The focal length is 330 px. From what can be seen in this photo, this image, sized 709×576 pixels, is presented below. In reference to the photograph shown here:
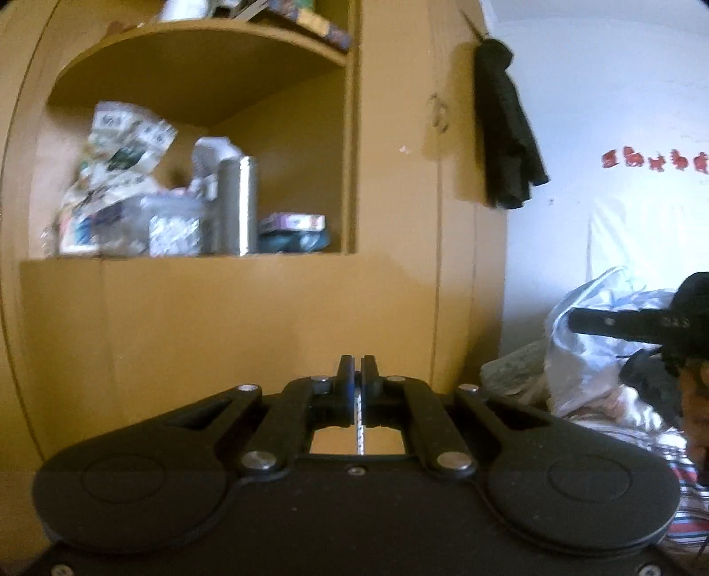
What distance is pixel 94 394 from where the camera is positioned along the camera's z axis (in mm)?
277

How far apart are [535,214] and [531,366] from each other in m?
1.166

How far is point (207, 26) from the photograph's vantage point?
348mm

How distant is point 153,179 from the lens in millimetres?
603

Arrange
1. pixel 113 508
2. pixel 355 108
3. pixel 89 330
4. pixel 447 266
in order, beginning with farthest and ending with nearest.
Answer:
pixel 447 266 → pixel 355 108 → pixel 89 330 → pixel 113 508

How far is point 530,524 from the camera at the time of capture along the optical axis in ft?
0.131

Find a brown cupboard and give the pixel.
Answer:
[275, 310]

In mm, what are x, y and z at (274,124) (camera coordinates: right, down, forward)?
(-156, -324, 584)

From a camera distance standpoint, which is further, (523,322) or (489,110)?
(523,322)

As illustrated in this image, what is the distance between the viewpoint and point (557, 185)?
1699mm

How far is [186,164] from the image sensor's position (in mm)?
735

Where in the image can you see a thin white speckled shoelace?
(359, 428)

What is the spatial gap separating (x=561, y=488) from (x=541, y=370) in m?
1.221

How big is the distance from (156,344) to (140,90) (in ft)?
1.676

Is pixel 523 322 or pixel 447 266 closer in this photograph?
pixel 447 266

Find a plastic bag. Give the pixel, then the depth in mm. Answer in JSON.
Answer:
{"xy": [590, 346], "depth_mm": 815}

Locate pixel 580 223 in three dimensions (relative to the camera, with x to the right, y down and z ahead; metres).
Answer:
(1.350, -0.402, 1.653)

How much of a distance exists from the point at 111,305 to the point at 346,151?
0.402 metres

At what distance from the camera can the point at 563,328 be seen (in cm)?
97.6

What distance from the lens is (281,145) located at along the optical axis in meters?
0.577
